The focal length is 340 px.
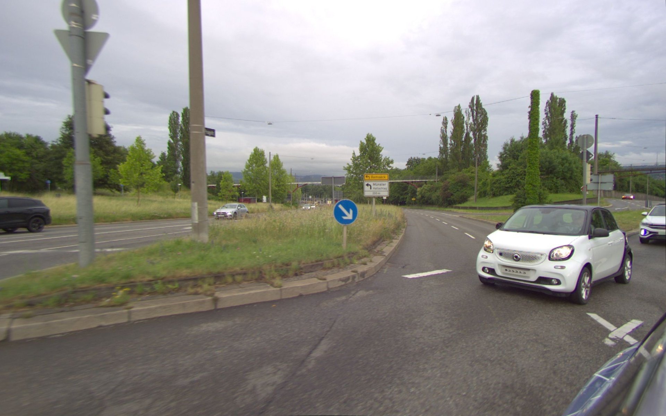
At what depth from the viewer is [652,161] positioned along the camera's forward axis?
78608mm

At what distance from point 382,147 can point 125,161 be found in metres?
31.2

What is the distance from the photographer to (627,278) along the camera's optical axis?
6.71 metres

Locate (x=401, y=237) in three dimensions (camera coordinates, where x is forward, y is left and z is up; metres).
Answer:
(13.88, -2.95, -1.29)

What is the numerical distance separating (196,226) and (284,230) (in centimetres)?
275

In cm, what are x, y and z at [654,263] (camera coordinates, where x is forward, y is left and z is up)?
(888, -841, -147)

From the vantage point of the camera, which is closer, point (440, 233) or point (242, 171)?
point (440, 233)

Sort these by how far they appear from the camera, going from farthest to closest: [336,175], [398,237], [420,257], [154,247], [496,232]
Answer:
[336,175]
[398,237]
[420,257]
[154,247]
[496,232]

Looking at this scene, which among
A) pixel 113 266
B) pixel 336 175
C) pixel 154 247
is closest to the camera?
pixel 113 266

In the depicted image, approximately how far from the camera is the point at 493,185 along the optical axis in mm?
57937

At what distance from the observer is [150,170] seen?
114ft

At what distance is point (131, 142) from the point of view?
1314 inches

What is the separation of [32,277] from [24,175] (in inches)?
2758

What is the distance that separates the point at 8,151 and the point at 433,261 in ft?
256

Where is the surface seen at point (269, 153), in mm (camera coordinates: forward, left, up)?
(64608, 11122, 9229)

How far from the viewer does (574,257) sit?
5241mm

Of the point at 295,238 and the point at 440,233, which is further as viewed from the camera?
the point at 440,233

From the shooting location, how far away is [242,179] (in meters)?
67.6

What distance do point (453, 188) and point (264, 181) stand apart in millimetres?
39042

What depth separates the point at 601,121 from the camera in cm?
4803

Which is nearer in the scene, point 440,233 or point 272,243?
point 272,243

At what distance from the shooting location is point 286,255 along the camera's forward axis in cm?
638

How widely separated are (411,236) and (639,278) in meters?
9.05
